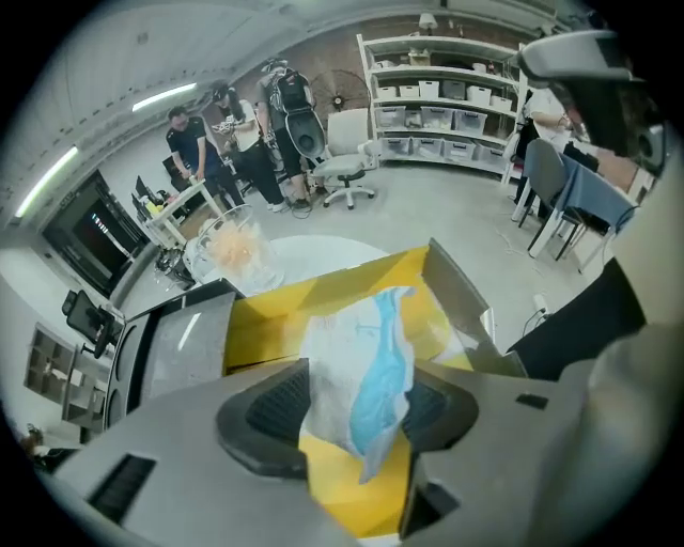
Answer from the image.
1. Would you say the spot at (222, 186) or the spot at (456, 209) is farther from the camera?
spot at (222, 186)
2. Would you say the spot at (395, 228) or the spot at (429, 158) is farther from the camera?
spot at (429, 158)
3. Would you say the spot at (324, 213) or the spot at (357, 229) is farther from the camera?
spot at (324, 213)
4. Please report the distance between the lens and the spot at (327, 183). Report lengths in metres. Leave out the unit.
1.96
